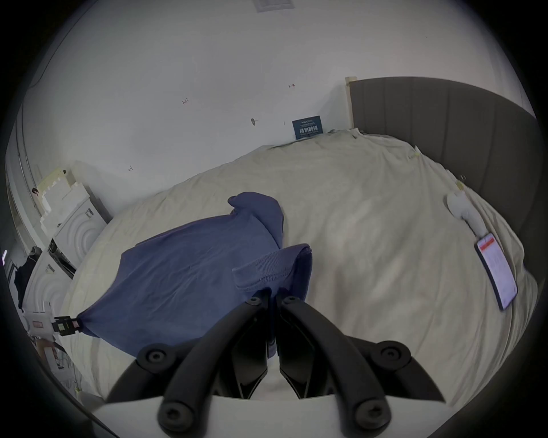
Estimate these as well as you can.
<question>Point (415, 225) is how far from the camera? Tell me briefly.</question>
<answer>Close to 237 mm.</answer>
<question>point (320, 317) vs point (384, 151), which is further away
Tell me briefly.</question>
<answer>That's point (384, 151).</answer>
<question>Need depth of point (245, 225) from the camera. Tell me briefly.</question>
<answer>Somewhere near 334 mm.</answer>
